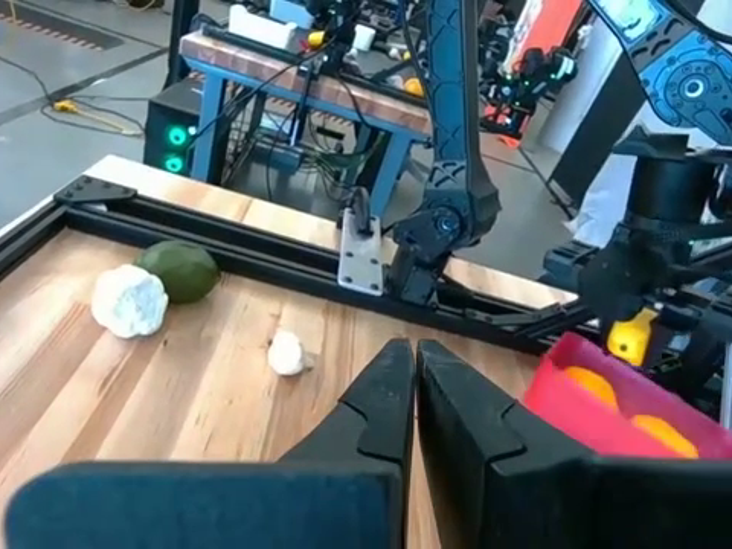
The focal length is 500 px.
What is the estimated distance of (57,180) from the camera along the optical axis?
2.18 metres

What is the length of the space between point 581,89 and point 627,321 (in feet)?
14.50

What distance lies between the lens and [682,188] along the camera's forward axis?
376 millimetres

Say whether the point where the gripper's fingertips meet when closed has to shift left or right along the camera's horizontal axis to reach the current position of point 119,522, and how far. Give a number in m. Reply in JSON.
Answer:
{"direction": "left", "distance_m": 0.029}

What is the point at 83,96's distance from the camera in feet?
9.94

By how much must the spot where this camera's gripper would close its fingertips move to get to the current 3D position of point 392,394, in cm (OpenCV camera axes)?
(-0.7, -0.2, -3.4)

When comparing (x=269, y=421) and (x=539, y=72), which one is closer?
(x=269, y=421)

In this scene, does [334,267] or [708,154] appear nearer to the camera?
[708,154]

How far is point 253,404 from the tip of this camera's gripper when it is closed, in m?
0.31

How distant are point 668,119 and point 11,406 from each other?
50.6 cm

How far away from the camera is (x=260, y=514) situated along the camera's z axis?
0.04 m

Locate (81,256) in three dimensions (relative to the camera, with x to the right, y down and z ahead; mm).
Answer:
(-270, -17, 469)

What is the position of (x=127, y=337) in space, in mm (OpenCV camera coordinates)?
(-195, 52, 405)

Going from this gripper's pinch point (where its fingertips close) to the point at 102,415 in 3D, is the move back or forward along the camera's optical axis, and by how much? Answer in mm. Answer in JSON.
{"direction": "forward", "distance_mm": 232}

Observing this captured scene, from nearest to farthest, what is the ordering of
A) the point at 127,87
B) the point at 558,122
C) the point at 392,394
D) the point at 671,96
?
the point at 392,394 < the point at 671,96 < the point at 127,87 < the point at 558,122

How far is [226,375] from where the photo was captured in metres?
0.41

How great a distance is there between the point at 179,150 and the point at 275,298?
170.1cm

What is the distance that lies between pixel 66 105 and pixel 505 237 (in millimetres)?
2688

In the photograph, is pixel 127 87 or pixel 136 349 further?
pixel 127 87

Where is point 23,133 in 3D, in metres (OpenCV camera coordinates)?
(-1.691, -0.697, 2.444)

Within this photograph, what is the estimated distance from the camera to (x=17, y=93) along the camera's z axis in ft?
9.15

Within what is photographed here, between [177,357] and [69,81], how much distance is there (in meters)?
3.51

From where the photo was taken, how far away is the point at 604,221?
11.028ft

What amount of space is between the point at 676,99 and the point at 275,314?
0.38m

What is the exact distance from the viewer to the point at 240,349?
43.4 centimetres

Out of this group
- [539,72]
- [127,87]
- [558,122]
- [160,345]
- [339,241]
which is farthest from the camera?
[558,122]

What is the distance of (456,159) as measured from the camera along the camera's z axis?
0.48 metres
